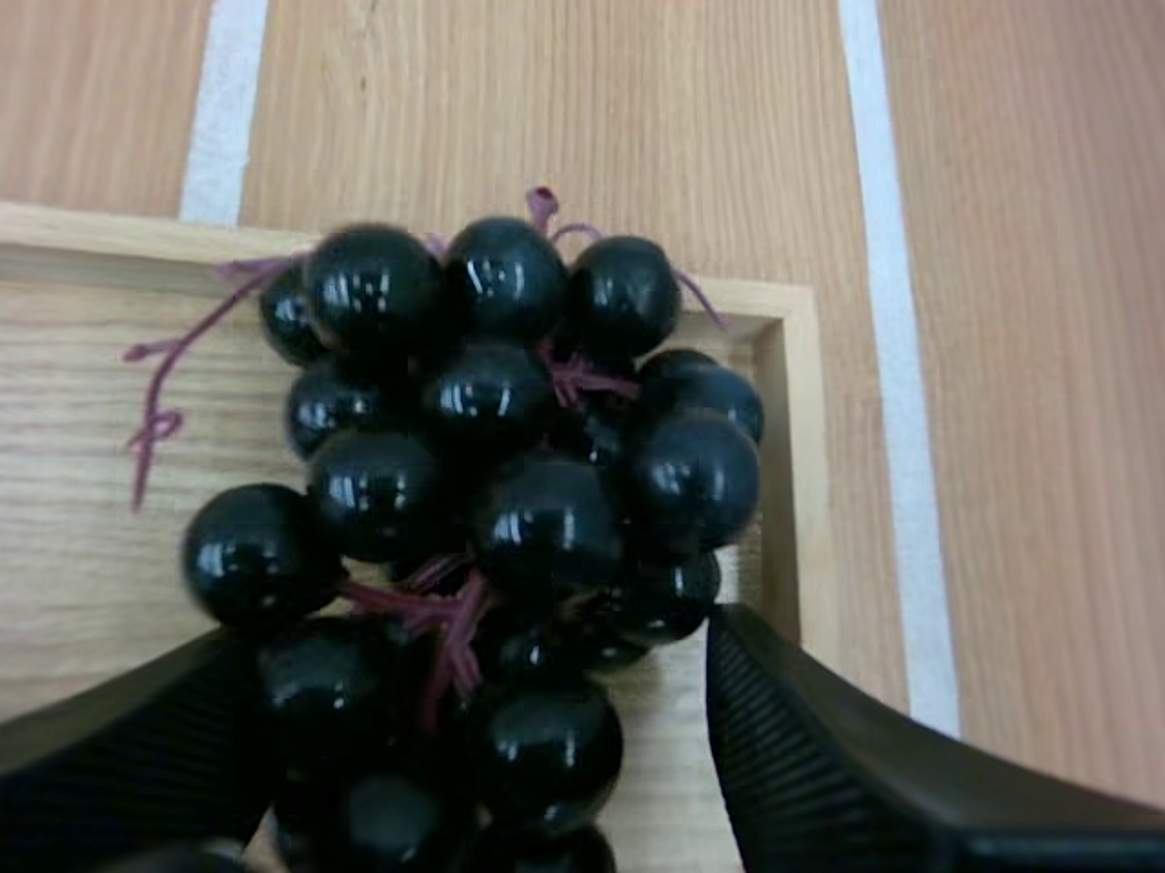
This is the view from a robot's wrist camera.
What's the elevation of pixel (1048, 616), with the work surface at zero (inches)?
0.0 inches.
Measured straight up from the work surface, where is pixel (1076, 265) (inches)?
0.0 inches.
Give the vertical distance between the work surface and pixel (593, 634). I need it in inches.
1.6 inches.
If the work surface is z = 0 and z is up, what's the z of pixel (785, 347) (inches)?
0.9 inches.
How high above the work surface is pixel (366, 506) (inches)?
2.3 inches.
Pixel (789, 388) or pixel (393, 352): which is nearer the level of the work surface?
Pixel (789, 388).
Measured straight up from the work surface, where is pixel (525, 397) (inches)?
2.2 inches.
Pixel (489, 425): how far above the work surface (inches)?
2.2 inches.
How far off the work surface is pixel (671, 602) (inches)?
1.9 inches.
